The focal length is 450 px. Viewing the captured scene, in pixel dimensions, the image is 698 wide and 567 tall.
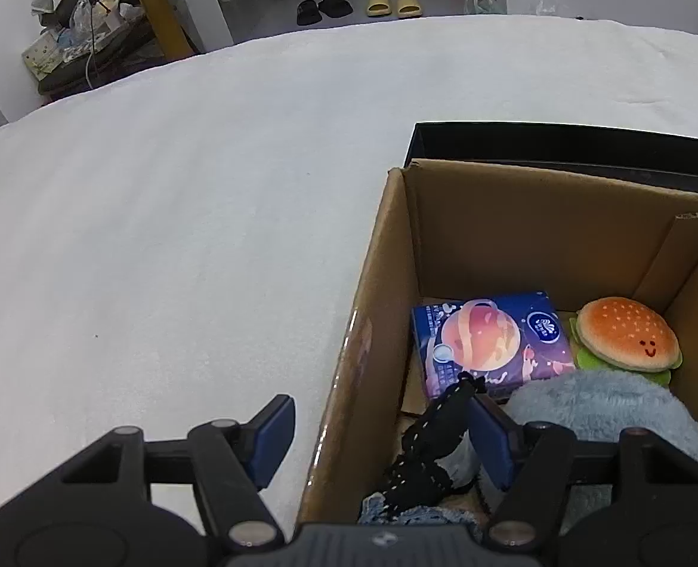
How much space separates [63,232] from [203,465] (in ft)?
1.42

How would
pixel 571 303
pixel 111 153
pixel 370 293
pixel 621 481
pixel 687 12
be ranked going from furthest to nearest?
pixel 687 12 → pixel 111 153 → pixel 571 303 → pixel 370 293 → pixel 621 481

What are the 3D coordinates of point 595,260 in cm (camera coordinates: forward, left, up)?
(17.9, -11.1, 1.1)

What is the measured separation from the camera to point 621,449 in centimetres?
7.7

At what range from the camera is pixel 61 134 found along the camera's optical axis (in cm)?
58.5

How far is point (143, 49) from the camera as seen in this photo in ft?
3.81

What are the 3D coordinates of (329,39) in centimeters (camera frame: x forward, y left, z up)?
(52.7, 3.1, 32.4)

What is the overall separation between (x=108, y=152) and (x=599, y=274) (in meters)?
0.54

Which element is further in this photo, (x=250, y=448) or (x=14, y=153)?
(x=14, y=153)

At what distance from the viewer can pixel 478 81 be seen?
39.5cm

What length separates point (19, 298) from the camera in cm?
36.0

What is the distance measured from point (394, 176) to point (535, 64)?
351 millimetres

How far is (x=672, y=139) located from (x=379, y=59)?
0.33 metres

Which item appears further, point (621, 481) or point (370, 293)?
point (370, 293)

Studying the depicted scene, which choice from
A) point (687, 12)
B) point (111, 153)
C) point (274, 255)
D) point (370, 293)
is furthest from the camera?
point (687, 12)

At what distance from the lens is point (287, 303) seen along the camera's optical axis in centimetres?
27.6

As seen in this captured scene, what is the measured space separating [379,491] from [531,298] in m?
0.11

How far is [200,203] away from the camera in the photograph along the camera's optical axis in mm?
364

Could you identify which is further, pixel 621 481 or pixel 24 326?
pixel 24 326

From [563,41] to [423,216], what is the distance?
41.1 centimetres

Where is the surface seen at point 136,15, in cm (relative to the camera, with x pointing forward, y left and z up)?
(111.2, 69.2, 85.2)

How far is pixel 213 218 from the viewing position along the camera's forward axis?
1.138 feet

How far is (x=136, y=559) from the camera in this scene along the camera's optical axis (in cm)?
4.9
